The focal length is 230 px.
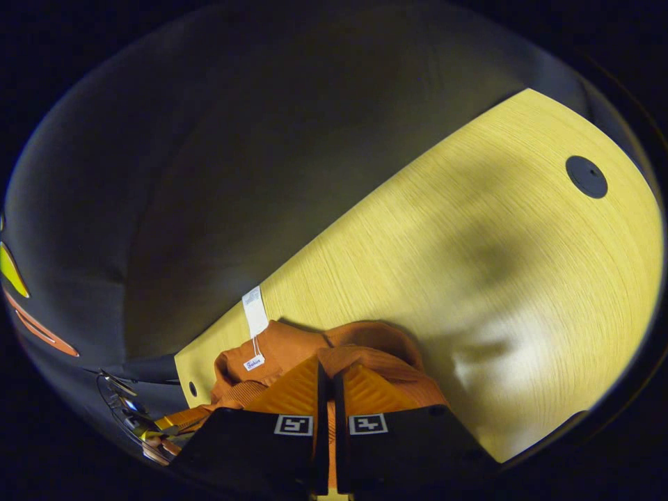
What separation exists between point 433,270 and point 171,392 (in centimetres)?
106.4

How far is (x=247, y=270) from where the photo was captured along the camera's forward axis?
0.276 m

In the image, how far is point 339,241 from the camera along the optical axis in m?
0.272

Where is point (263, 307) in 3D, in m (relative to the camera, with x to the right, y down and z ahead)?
(-0.105, 0.096, 0.310)

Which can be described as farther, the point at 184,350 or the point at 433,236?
the point at 184,350

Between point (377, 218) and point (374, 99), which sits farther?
point (377, 218)

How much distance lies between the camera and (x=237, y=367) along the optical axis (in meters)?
0.289

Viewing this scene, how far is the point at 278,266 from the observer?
1.038ft

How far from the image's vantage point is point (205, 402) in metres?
0.345

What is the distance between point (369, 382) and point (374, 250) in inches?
6.44

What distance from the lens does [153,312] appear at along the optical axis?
22.7 centimetres

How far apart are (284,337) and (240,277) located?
111mm

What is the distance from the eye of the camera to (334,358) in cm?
12.4

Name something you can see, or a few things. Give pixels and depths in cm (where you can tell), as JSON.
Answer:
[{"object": "table", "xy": [474, 264], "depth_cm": 17.1}, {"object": "garment", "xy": [363, 344]}]

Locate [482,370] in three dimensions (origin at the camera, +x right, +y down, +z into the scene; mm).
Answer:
(126, 113, 131)

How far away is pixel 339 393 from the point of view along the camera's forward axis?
0.088m

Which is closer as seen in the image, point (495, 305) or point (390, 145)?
point (495, 305)

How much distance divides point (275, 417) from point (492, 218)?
0.230 meters
